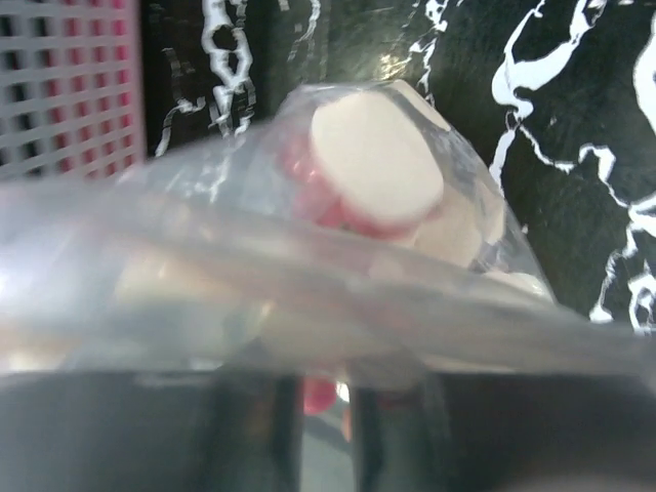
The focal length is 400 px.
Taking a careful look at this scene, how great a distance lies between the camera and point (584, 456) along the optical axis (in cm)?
3.0

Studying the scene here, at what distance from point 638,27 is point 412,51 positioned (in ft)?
0.221

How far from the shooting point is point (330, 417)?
249 mm

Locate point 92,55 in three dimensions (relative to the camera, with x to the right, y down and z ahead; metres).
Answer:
(-0.101, -0.082, 0.167)

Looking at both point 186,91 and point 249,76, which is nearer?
point 249,76

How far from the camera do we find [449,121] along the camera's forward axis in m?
0.149

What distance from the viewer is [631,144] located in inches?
4.95

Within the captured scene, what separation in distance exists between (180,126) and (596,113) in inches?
7.41

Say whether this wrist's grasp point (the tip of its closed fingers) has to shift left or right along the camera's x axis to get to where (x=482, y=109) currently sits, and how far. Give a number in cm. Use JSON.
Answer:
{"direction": "right", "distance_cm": 5.5}

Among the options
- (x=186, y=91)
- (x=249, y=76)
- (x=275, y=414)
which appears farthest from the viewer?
(x=186, y=91)

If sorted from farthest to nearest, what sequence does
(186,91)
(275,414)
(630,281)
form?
(186,91), (630,281), (275,414)

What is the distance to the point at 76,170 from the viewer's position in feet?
0.569

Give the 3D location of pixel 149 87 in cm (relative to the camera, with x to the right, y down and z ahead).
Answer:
(-9.9, -8.8, 21.4)

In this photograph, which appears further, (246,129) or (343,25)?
(246,129)

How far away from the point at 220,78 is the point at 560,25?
0.464 ft

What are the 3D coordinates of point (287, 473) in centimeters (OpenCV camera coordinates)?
(-0.8, 4.2, 7.5)

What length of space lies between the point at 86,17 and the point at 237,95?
6.5 centimetres

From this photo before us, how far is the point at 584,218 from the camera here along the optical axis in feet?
0.460

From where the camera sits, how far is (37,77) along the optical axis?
0.469 feet

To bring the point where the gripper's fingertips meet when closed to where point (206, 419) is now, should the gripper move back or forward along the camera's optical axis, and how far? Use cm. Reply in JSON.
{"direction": "back", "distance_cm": 10.9}

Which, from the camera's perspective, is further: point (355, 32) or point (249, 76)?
point (249, 76)

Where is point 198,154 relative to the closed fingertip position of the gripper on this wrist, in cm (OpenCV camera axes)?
(-6.9, -7.0, 6.3)

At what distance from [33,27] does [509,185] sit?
177 millimetres

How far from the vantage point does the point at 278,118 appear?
182mm

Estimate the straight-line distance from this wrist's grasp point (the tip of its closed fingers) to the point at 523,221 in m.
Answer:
0.080

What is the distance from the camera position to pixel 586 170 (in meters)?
0.134
